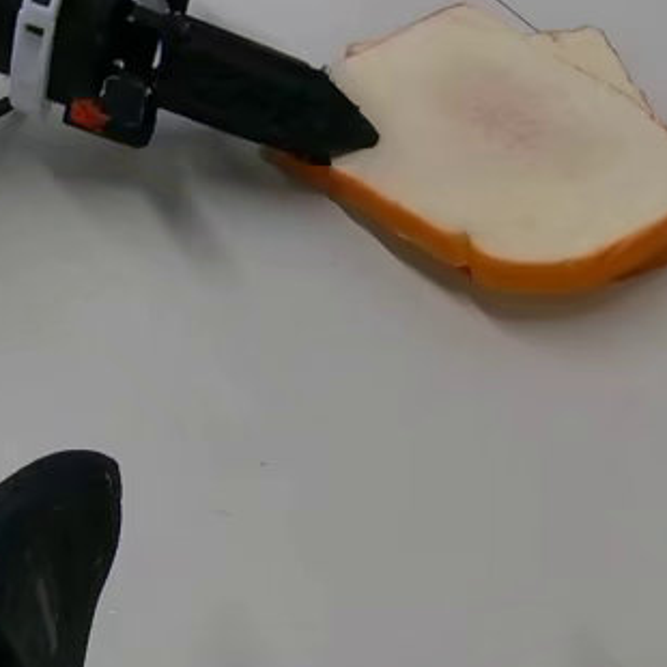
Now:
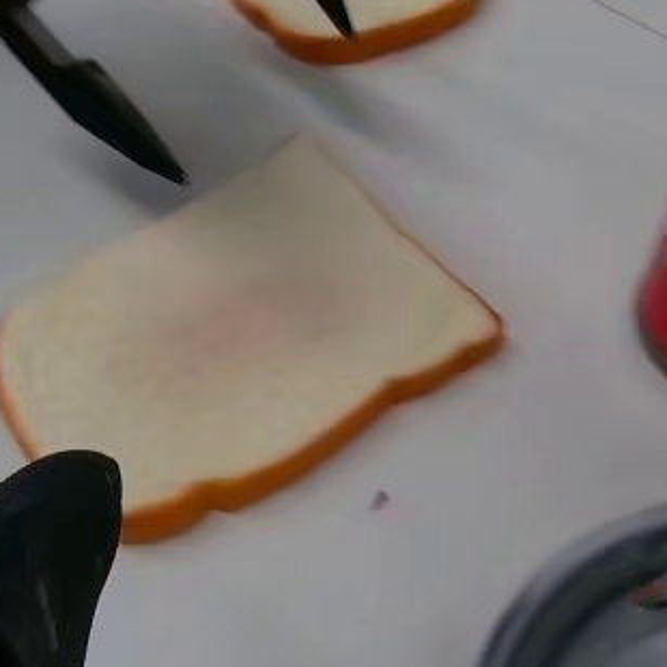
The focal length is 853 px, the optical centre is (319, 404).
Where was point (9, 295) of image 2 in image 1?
hidden
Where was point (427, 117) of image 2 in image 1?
[614, 388]
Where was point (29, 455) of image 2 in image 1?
out of view
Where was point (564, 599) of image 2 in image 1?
out of view
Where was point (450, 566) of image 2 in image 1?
out of view
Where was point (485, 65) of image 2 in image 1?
out of view
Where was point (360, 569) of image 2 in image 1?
out of view
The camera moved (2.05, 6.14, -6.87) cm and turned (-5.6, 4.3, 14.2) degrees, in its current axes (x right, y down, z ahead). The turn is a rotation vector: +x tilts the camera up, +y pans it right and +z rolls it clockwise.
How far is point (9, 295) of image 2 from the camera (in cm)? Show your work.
Same point in image 1: hidden, so can't triangulate
Depth ≈ 28.5 cm
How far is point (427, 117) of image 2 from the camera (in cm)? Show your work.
Same point in image 1: (614, 388)
Lens distortion: small
With the camera's turn undone = (614, 388) rotated by (5.6, -4.3, -14.2) degrees = (524, 243)
Parallax in y = 243 - 117 = 126 px
Pixels from centre = 243 - 404 = -161 px
Depth = (focal length · move down - pixels from centre · move ahead) / parallax = (853 · 6.14 - (-161) · (-6.87)) / 126 = (5237.42 - 1106.07) / 126 = 4131.35 / 126 = 32.8 cm
